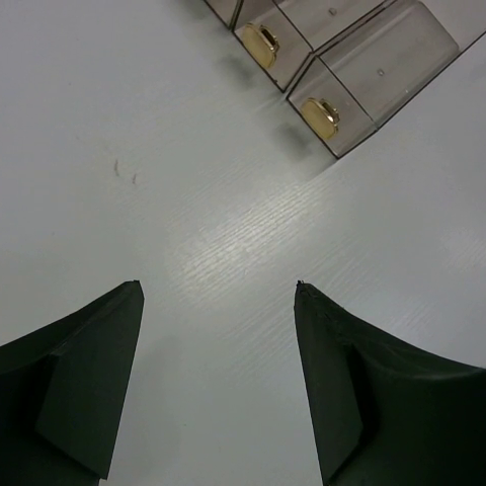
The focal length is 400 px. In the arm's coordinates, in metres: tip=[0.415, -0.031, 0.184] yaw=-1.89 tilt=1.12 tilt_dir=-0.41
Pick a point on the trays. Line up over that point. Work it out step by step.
Trays: at (381, 61)
Spot straight below the gripper: (182, 319)
Offset right in the image: about 0.201 m
Offset up in the image: about 0.265 m
Image right, in the arm's axes = (cos(yaw), sin(yaw)) = (cos(-1.89), sin(-1.89)) = (-0.314, -0.949)
Image up, in the arm's axes = (-sin(yaw), cos(yaw)) = (0.949, -0.314)
Move = offset right * image right + offset up * image up = 0.201 * (-0.314, -0.949) + 0.265 * (0.949, -0.314) = (0.188, -0.274) m
Target = tip + move = (0.415, -0.031) + (0.188, -0.274) = (0.603, -0.305) m
Distance to move = sqrt(0.188^2 + (-0.274)^2) = 0.332 m
Lined up before the move (within 0.02 m)? 0.332 >= 0.02, so no
